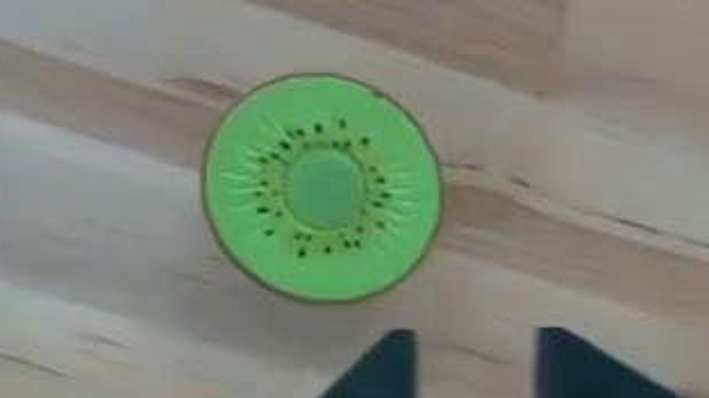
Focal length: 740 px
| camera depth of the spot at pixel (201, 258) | 19.4 centimetres |
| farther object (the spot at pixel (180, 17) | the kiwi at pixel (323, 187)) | the spot at pixel (180, 17) |
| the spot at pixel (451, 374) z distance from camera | 19.9 centimetres |
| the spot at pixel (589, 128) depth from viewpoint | 18.3 centimetres |
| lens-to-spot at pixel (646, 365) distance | 19.6 centimetres |
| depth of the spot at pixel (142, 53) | 18.5 centimetres |
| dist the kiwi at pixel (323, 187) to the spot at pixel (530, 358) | 8.2 centimetres |
